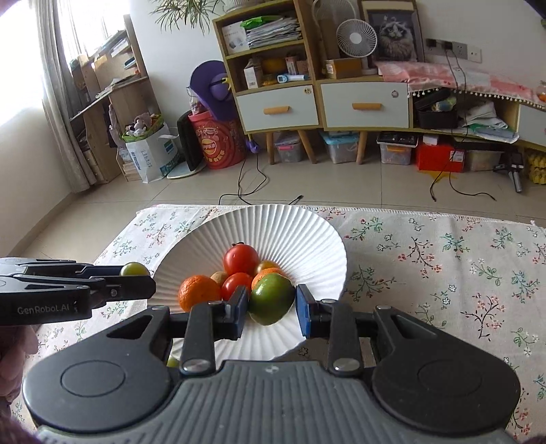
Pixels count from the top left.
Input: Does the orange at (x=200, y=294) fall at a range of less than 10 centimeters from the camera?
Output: no
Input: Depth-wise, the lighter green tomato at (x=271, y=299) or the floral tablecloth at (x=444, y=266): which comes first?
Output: the lighter green tomato
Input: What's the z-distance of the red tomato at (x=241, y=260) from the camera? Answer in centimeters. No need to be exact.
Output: 26 centimeters
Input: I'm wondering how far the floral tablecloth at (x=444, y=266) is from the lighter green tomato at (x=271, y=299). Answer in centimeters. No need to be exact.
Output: 21 centimeters
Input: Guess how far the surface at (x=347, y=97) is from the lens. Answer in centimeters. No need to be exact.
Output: 87 centimeters
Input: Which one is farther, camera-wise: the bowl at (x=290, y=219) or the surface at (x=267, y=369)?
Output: the bowl at (x=290, y=219)
